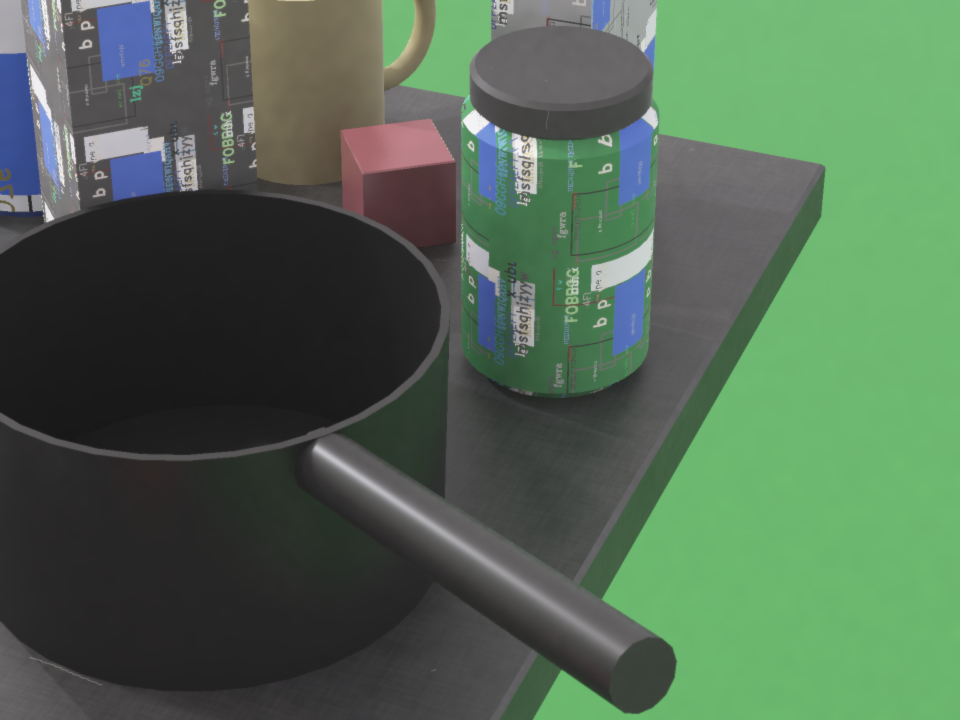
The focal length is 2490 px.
spatial distance the pot at <261, 526> to the jar at <558, 210> ... 0.192m
distance from camera to the pot at <261, 526> ... 0.785m
camera-nearest of the spot at pixel <505, 106> and the spot at pixel <932, 316> ... The spot at pixel <505, 106>
closer one (the block at <401, 180>, the spot at pixel <529, 639>) ... The spot at pixel <529, 639>
dist the spot at pixel <932, 316> to the block at <401, 180> ... 1.562m
